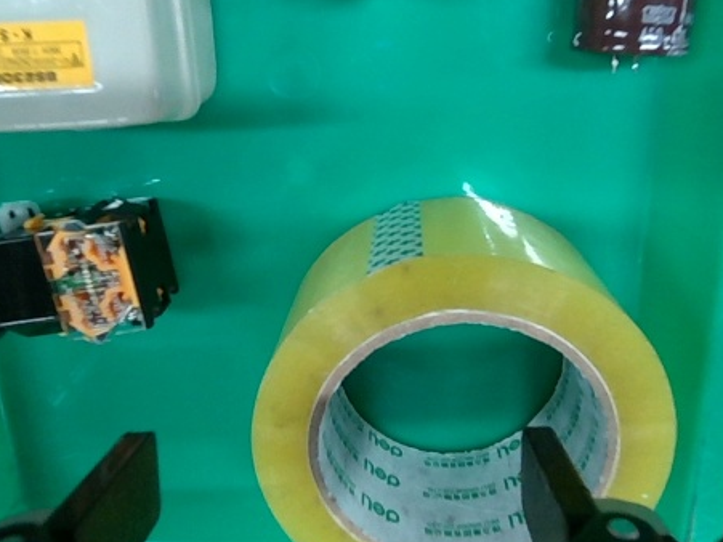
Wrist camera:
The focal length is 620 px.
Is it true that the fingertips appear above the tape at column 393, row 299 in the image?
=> No.
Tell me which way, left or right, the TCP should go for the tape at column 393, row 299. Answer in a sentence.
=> With respect to the fingers, the tape at column 393, row 299 is located on the right.
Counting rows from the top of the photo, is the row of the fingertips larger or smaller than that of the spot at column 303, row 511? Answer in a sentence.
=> The row number is smaller for the fingertips.
